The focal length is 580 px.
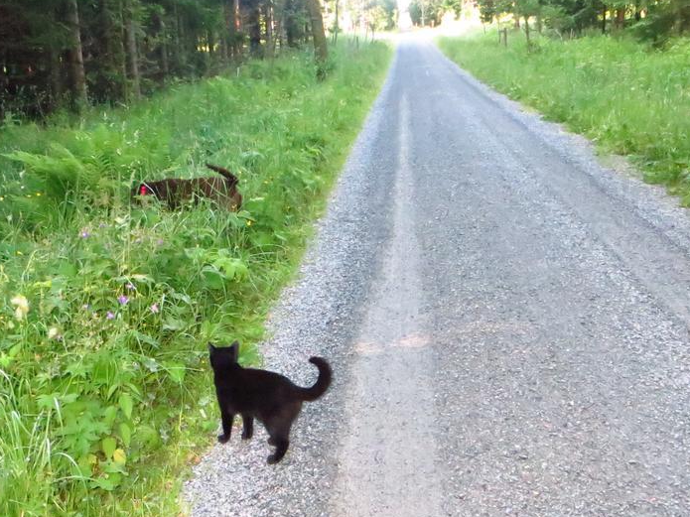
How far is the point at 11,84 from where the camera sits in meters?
16.7

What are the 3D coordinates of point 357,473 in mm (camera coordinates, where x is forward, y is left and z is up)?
(3068, -59, -1112)

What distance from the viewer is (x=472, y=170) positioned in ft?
30.7

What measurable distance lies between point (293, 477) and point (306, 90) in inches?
611

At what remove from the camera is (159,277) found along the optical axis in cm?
448

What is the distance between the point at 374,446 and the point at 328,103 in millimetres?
12703

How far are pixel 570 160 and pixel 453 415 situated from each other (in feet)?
23.5

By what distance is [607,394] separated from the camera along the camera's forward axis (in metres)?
3.63

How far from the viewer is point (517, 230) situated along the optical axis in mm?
6546

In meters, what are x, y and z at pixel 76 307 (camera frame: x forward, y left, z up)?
(3.81, 1.82, -0.33)

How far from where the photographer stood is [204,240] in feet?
17.6

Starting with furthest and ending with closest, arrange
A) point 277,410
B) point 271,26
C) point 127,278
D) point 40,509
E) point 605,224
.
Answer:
point 271,26
point 605,224
point 127,278
point 277,410
point 40,509

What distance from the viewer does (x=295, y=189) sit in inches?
309

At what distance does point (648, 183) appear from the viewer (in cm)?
808

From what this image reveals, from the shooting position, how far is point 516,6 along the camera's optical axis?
95.1ft

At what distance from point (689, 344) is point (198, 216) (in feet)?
13.4

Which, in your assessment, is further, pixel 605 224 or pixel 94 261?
pixel 605 224

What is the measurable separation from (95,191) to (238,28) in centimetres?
2073

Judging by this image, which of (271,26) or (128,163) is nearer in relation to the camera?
(128,163)

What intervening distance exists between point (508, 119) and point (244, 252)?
997cm

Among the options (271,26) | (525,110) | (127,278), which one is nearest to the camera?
(127,278)

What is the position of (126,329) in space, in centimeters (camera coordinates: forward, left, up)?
(371, 143, -47)

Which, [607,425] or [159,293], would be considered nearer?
[607,425]
